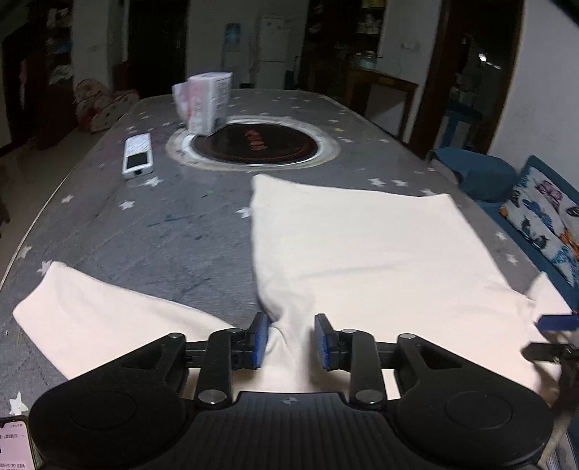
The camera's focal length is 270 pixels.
the round burner at 255,146 distance from lens ... 44.0 cm
the spot at pixel 393,81 z-depth ... 189.2 cm
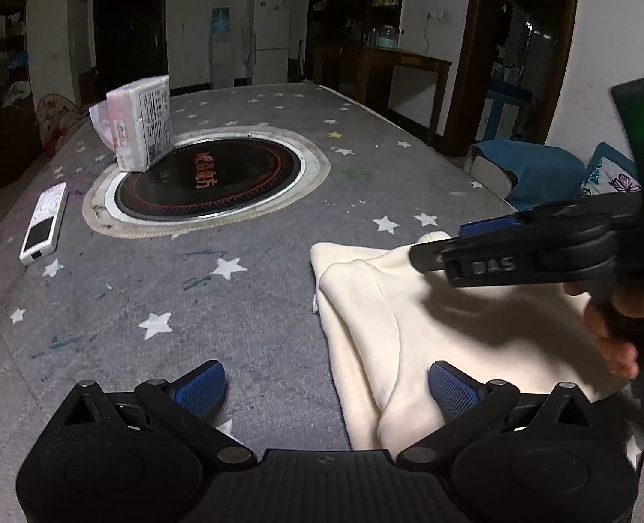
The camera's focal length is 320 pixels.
the cream garment at 446,328 distance from lens ... 17.1 cm
the round black induction plate at 210,178 z-depth ... 35.4 cm
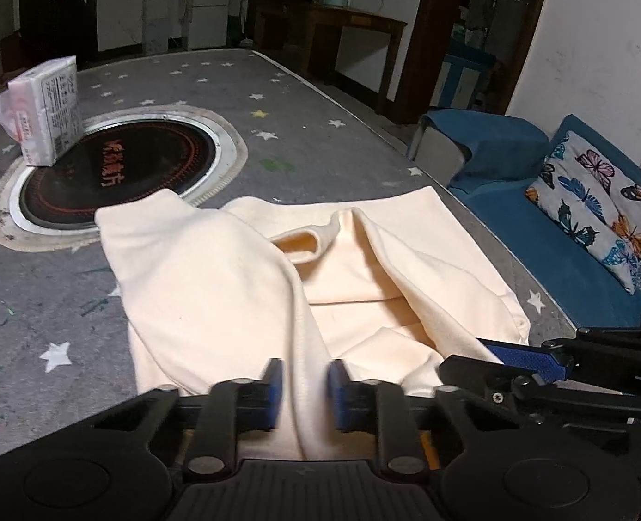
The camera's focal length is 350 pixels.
the round black cooktop at 120,171 distance from lens ... 31.3 cm
the wrapped tissue pack at 44,111 z-depth ... 26.5 cm
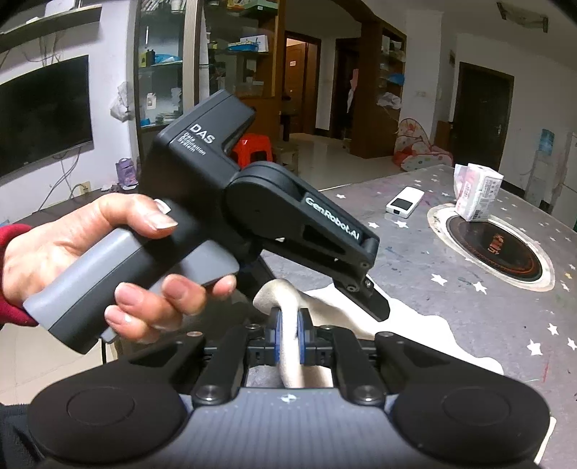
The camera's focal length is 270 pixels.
the grey table at 468,288 distance from lens ... 29.6 cm
the spot at pixel 400,293 z-depth ... 28.8 cm
